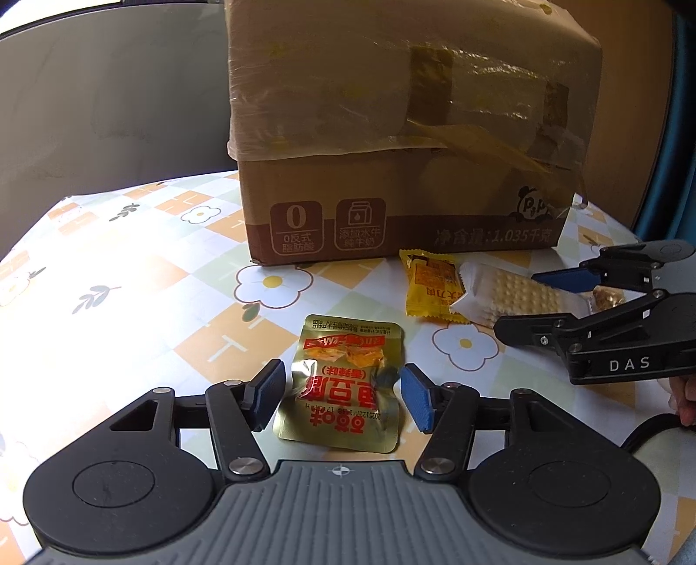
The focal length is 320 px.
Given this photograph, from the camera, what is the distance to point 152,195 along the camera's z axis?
13.96 inches

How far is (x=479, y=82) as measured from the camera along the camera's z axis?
0.166 meters

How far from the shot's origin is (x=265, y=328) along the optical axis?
19.2 centimetres

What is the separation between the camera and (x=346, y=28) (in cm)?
13.6

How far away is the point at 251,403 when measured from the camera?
9.7 cm

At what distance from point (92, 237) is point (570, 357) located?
42.1 cm

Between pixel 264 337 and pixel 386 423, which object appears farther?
pixel 264 337

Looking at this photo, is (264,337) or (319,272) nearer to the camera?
(264,337)

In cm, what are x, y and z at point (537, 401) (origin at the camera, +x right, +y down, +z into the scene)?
(5.8, 3.3, 8.3)

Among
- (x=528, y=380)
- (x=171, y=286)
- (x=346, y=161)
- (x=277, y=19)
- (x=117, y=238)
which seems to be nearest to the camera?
(x=277, y=19)

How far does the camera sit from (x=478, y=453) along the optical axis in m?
0.130

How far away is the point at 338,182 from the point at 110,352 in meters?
0.185

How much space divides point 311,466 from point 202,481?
23mm

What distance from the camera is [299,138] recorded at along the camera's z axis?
17.7cm

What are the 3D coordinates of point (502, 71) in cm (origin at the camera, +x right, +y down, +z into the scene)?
(10.4, -14.9, 16.1)

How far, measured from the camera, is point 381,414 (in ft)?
0.442

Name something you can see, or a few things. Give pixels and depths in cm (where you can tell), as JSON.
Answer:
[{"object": "gold foil snack packet", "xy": [348, 391], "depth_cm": 14.0}, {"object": "table", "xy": [130, 304], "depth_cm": 19.9}, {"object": "black cable", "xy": [648, 430]}, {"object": "orange-yellow snack packet", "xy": [430, 283], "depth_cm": 21.1}, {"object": "clear-wrapped cracker pack", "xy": [513, 291]}, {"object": "large taped cardboard box", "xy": [391, 130], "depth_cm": 18.0}]

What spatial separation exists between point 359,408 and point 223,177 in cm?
37.6
